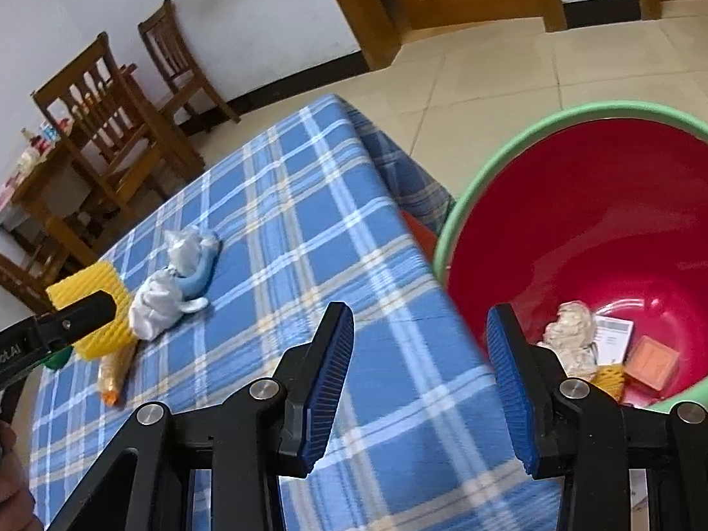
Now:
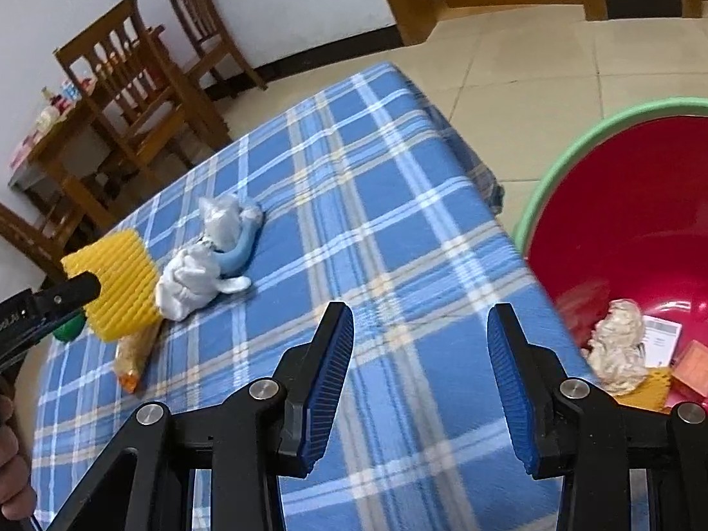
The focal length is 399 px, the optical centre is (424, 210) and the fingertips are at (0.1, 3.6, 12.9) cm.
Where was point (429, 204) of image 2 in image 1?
[353, 224]
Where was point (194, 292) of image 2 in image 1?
[161, 313]
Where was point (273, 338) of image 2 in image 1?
[225, 349]
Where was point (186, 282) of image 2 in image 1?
[153, 304]
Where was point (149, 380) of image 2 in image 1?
[128, 394]
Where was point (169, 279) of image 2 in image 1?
[139, 303]
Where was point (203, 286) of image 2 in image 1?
[168, 308]
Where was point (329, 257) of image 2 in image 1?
[271, 276]
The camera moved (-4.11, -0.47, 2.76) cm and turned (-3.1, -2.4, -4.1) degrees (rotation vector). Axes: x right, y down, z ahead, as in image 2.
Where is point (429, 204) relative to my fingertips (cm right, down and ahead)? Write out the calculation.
Same point in image 1: (353, 224)
Lens distortion: small
Without the rotation = (353, 224) rotated by (3.1, 2.4, 4.1) degrees = (370, 198)
Disparity in x = 370 - 429 = -59 px
Pixels from centre = 370 - 424 = -54 px
Depth = (focal length · move right - pixels from centre · move ahead) / disparity = (399 · (-4.11) - (-54) · 2.76) / (-59) = (-1639.89 - (-149.04)) / (-59) = -1490.85 / (-59) = 25.3 cm
Right of the camera = (x - centre x) · depth / focal length = (429 - 424) · 25.3 / 399 = 0.3 cm
Down from the camera = (y - centre y) · depth / focal length = (204 - 210) · 25.3 / 399 = -0.4 cm
From the fingertips = (right, down, depth) - fingertips = (0.3, -0.4, 25.3) - (0.1, 3.6, 12.9) = (0.2, -4.0, 12.4) cm
Between the fingers? no
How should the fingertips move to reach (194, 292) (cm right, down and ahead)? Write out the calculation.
Same point in image 1: (161, 313)
Lens distortion: too large to triangulate
Depth ≈ 24.5 cm
Right of the camera ≈ -16.3 cm
Down from the camera ≈ 5.8 cm
From the fingertips = (right, down, depth) - fingertips = (-16.3, 5.8, 24.5) - (0.1, 3.6, 12.9) = (-16.4, 2.2, 11.6) cm
Between the fingers? no
